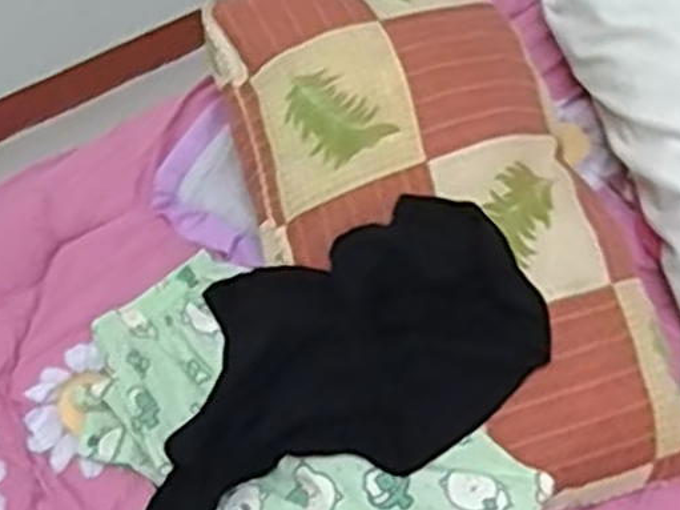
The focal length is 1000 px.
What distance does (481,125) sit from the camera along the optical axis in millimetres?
977

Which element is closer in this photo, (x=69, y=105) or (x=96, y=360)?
(x=96, y=360)

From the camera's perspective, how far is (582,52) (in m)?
1.130

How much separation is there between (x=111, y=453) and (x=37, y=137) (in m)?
1.002

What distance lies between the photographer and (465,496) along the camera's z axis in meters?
0.836

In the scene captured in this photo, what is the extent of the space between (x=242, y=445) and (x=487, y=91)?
417 millimetres

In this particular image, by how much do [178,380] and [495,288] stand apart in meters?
0.313

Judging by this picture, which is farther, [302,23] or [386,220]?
[302,23]

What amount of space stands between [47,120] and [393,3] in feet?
3.102

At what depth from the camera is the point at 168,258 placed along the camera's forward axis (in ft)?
3.453

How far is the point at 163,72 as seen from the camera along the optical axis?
1.863m

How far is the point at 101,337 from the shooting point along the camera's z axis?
3.219 ft

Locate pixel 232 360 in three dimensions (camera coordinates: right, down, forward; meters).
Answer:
(-0.105, 0.102, 0.958)

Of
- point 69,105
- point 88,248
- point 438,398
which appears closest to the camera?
point 438,398

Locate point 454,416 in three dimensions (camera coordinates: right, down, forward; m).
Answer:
(0.097, 0.139, 0.862)

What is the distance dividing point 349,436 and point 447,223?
207 millimetres

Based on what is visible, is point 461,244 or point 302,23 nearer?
point 461,244

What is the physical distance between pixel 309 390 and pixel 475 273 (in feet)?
0.580

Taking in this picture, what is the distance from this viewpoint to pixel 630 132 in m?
1.073

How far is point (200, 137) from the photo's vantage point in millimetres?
1123

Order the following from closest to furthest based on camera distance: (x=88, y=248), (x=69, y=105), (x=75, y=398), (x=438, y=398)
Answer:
(x=438, y=398), (x=75, y=398), (x=88, y=248), (x=69, y=105)

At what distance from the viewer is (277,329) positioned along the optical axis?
3.093ft

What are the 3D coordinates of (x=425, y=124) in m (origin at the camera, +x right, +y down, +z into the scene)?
(0.079, -0.123, 0.968)
